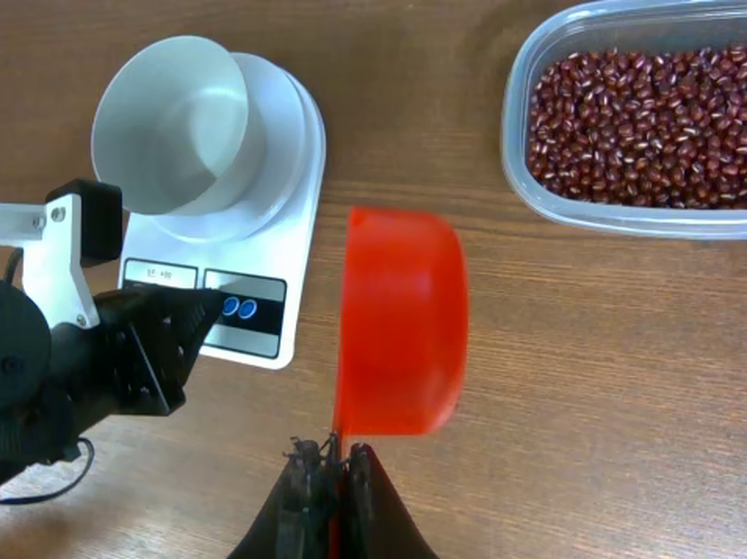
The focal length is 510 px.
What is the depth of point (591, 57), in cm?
27.9
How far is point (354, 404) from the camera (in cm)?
9.6
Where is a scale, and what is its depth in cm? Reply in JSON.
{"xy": [232, 251], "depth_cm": 36.6}
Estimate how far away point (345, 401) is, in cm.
9.6
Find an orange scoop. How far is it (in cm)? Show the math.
Location: (403, 331)
Edge pixels: (396, 435), (412, 213)
Size in the image = sqrt((412 - 396)^2 + (435 - 213)^2) = 223 px
Real size ≈ 4.5 cm
Distance from the camera = focal length * real size / size in the image = 510 * 4.5 / 223 = 10.3 cm
